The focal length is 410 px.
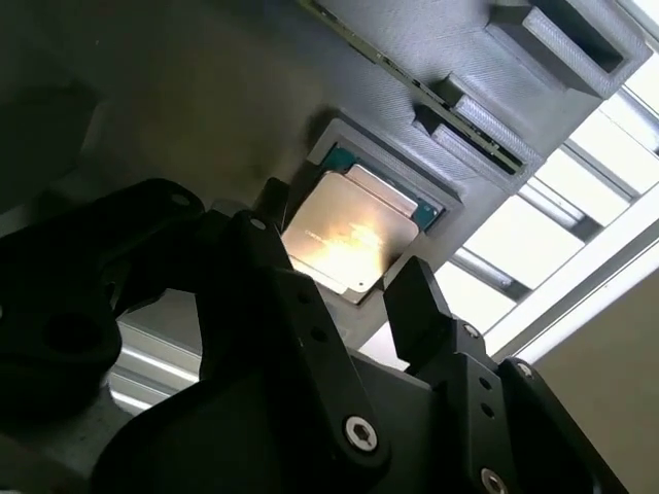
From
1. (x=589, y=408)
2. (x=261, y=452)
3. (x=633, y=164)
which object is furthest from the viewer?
(x=589, y=408)

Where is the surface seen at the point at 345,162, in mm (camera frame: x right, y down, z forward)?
(6, -29, 139)

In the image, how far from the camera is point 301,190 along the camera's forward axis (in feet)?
0.505

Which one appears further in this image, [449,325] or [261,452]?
[449,325]

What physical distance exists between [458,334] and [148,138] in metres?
0.124

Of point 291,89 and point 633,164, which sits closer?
point 291,89

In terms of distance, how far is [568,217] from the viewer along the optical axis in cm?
17.0

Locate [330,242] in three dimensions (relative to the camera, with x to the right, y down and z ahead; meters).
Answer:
(0.000, -0.001, 0.151)

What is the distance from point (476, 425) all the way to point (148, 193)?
0.090 metres

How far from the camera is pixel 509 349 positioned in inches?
8.23

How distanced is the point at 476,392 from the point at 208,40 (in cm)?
12.7

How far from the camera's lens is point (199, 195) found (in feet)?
0.515

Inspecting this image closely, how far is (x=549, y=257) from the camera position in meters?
0.180

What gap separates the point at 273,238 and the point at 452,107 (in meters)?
0.064

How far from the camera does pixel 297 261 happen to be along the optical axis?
15.6cm

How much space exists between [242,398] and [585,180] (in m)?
0.158

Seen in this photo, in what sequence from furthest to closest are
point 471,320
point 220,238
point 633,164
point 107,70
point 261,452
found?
point 471,320, point 633,164, point 107,70, point 220,238, point 261,452

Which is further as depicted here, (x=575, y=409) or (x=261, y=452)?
(x=575, y=409)

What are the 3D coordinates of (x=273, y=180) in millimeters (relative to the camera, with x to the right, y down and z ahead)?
(-20, -24, 149)

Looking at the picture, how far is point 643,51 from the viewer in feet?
0.357

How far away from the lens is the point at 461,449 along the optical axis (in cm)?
7.1

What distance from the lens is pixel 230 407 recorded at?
64 mm

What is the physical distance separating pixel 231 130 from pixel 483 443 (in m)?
0.122
